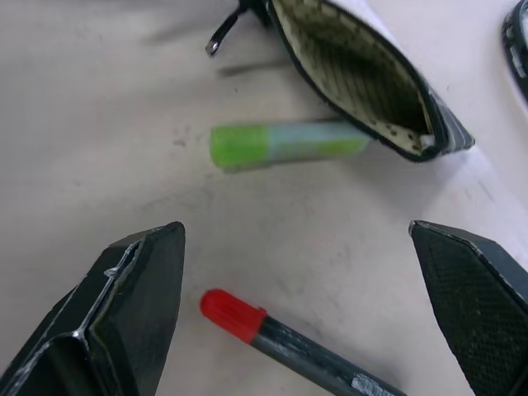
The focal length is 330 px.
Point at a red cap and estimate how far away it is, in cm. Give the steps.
Position in the image: (239, 318)
Opposite edges: (202, 297), (258, 328)
Span in pixels = sqrt((258 - 202)**2 + (328 - 297)**2) = 64 px
Real span ~ 2.9 cm
Distance = focal length * real span / span in pixels = 330 * 2.9 / 64 = 15.0 cm
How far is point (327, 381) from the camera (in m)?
0.142
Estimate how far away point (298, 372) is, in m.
0.144
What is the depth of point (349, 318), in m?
0.162
